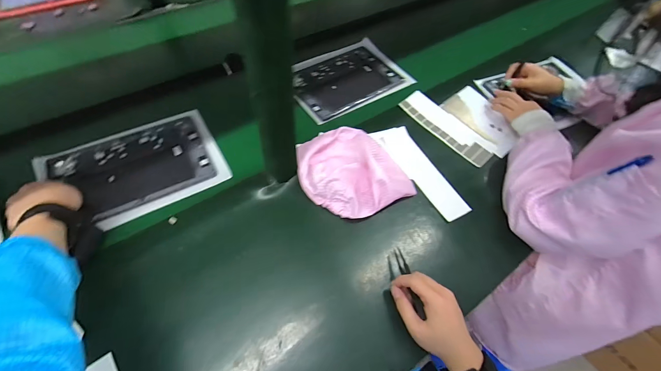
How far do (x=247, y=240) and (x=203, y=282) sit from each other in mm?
86

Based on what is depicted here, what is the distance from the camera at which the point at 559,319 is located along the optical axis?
49.2 centimetres

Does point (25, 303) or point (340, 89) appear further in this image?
point (340, 89)

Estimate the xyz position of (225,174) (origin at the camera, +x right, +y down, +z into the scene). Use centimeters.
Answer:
(-19.6, -2.1, 53.5)

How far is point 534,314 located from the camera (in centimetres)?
52.1

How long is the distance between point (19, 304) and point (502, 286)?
0.699m

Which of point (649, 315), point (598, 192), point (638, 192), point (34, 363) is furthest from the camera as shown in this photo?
point (649, 315)

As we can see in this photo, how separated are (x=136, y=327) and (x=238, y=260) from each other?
0.503 ft

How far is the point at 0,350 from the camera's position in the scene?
23.6 cm

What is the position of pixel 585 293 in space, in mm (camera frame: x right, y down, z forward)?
(411, 174, 464)

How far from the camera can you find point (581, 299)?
0.468 metres

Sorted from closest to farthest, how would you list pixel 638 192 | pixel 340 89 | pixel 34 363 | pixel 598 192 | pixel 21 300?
1. pixel 34 363
2. pixel 21 300
3. pixel 638 192
4. pixel 598 192
5. pixel 340 89

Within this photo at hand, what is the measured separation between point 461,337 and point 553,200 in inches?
9.87

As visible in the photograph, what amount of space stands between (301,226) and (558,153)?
1.560 ft

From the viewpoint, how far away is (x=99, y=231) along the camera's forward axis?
0.450m

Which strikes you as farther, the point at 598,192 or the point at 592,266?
the point at 592,266

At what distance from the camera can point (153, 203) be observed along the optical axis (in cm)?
48.8

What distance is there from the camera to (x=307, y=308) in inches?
16.77

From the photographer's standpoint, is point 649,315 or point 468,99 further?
point 468,99

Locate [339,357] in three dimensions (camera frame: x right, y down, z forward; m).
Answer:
(0.012, 0.237, 0.396)

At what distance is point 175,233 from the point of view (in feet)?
1.501

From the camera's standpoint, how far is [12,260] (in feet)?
0.967

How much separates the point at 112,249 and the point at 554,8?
144.1 cm
